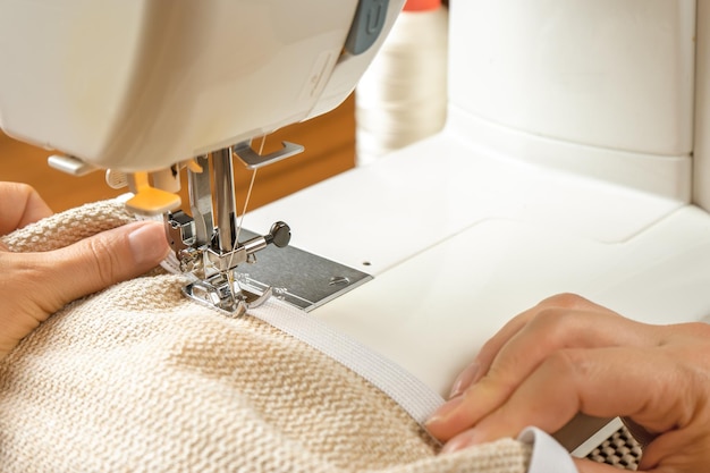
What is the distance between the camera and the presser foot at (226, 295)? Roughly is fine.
19 inches
